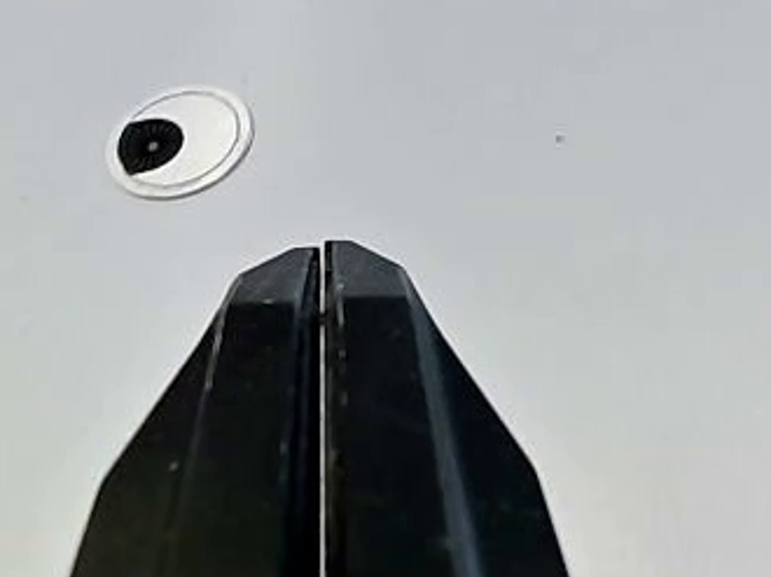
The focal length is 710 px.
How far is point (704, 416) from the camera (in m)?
0.198
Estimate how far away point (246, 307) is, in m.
0.078
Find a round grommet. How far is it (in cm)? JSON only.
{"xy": [178, 141], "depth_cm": 29.1}
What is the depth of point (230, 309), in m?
0.078
